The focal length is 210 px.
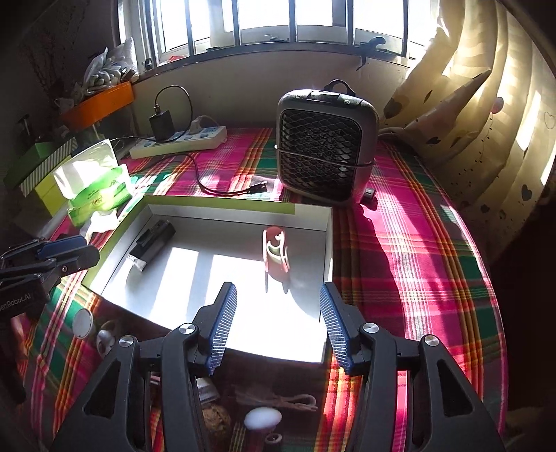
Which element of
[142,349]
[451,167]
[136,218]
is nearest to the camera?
[142,349]

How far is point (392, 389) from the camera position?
0.044m

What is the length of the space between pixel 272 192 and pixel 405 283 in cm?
19.9

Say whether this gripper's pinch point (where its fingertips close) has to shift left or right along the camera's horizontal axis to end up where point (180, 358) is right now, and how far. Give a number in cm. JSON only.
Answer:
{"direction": "left", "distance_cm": 3.4}

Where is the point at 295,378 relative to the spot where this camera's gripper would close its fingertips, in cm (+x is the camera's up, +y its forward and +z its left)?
(-7.2, 0.4, -1.4)

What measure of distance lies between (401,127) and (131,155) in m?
0.647

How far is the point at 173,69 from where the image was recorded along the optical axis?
1.389 feet

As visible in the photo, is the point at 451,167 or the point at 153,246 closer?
the point at 153,246

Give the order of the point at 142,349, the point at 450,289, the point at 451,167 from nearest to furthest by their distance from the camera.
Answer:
1. the point at 142,349
2. the point at 450,289
3. the point at 451,167

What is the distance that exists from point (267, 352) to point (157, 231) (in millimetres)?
173

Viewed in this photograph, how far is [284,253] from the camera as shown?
19.5 centimetres

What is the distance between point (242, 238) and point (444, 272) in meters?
0.233

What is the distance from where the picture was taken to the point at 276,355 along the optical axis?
0.145m

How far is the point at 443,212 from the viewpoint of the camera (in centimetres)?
24.9

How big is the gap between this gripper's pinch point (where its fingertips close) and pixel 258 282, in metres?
0.065

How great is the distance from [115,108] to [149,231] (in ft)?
1.676

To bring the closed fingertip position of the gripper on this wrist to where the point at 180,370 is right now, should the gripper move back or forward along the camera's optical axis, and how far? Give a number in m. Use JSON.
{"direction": "back", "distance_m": 0.076}

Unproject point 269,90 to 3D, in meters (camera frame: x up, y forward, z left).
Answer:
(0.357, 0.451, 0.017)

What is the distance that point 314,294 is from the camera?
0.591 feet

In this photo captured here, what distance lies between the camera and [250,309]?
6.85 inches

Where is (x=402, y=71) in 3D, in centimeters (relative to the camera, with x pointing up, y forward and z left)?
(38.8, 33.4, -30.3)

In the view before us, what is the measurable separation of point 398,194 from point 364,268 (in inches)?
6.06

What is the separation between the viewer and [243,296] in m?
0.183

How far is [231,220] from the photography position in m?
0.243

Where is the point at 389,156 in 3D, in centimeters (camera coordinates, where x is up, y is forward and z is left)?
(15.5, 36.8, -22.9)

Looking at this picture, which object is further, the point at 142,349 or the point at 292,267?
the point at 292,267
